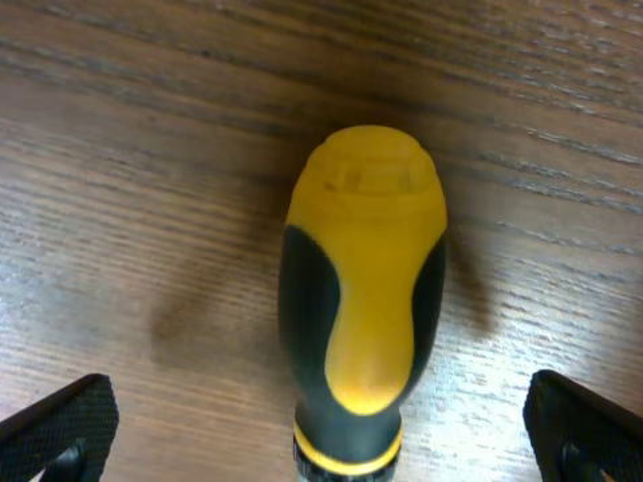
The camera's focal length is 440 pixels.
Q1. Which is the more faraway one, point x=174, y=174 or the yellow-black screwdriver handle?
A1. Farther: point x=174, y=174

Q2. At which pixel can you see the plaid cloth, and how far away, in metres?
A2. I don't see a plaid cloth.

